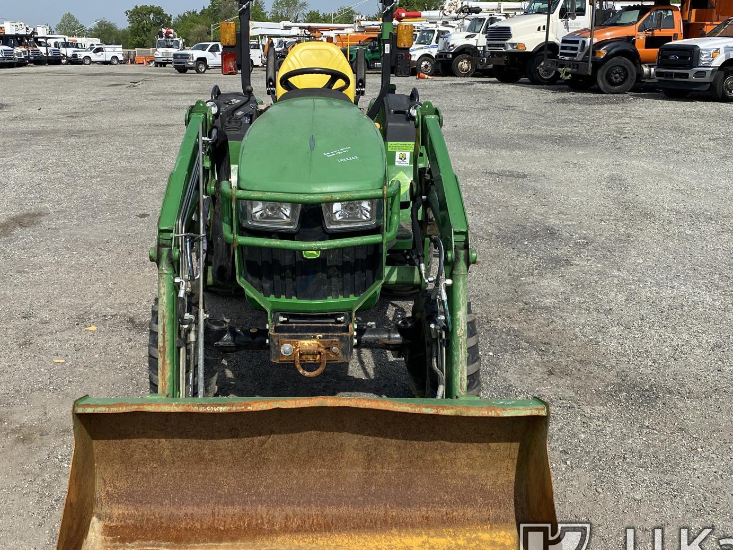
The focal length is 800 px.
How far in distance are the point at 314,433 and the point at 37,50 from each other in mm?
52269

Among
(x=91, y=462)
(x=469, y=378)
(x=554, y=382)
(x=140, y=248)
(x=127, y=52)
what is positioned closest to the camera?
(x=91, y=462)

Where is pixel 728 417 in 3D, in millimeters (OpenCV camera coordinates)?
(1940, 762, 4359)

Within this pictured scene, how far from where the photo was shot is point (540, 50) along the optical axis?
931 inches

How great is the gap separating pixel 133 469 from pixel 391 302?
2.81 meters

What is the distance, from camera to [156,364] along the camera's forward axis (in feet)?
12.3

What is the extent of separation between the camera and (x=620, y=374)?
15.9ft

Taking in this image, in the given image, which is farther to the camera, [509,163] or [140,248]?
[509,163]

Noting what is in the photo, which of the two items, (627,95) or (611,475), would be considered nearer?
(611,475)

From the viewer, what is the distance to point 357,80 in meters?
5.43

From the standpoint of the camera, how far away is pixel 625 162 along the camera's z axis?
11.4 metres

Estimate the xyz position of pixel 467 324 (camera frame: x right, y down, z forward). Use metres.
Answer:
(0.45, 0.22, 3.62)

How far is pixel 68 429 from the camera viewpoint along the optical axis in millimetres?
4062

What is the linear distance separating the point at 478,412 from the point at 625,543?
99 centimetres

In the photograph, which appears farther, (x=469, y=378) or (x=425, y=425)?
(x=469, y=378)

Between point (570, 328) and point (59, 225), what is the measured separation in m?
5.14

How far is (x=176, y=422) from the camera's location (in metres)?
3.00

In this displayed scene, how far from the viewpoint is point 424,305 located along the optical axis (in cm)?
392

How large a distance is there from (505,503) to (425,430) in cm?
41

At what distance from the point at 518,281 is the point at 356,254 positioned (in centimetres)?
317

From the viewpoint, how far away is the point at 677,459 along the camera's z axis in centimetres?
396

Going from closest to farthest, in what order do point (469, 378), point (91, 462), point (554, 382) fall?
point (91, 462)
point (469, 378)
point (554, 382)

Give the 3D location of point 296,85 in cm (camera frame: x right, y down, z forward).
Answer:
(-46, -124, 515)
